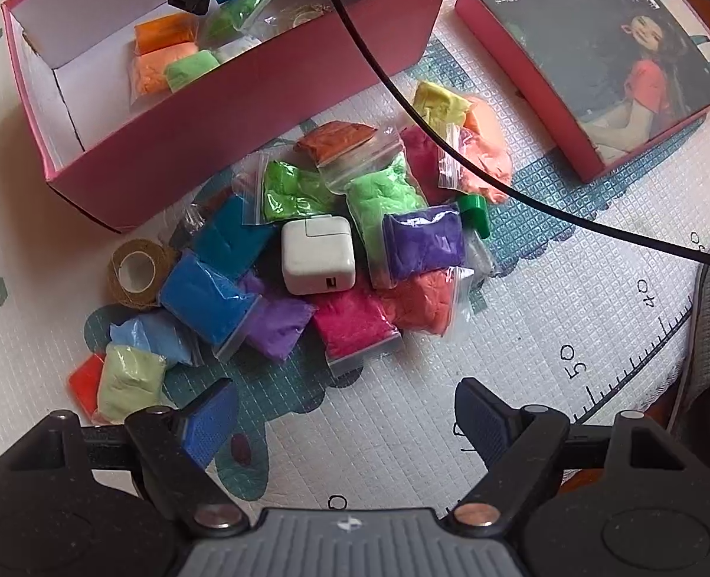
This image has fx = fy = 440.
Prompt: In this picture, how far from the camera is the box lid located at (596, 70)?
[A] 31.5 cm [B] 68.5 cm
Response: A

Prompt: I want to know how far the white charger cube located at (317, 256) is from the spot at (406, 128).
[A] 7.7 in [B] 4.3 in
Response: B

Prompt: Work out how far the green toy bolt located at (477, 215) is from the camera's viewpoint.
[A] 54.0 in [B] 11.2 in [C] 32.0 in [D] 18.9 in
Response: B

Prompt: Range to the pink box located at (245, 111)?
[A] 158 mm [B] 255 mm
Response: B

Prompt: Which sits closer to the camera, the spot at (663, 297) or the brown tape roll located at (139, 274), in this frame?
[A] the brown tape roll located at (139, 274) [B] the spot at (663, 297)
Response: A

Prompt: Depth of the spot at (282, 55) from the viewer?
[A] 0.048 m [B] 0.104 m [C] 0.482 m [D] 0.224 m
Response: D

